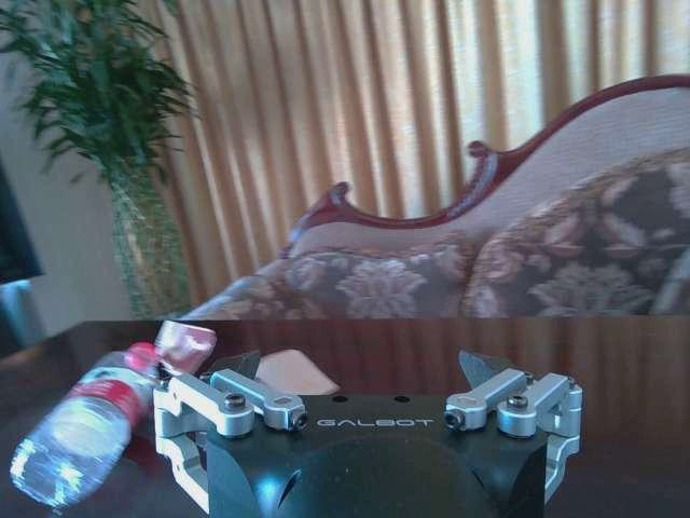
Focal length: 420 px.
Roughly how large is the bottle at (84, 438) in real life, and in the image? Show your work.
Physical span: about 16.7 cm
Opposite edges: (30, 496), (157, 362)
Span in pixels = sqrt((157 - 30)^2 + (496 - 362)^2) = 185 px
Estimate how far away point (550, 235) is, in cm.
127.5
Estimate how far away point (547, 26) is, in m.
1.79
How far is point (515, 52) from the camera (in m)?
1.83
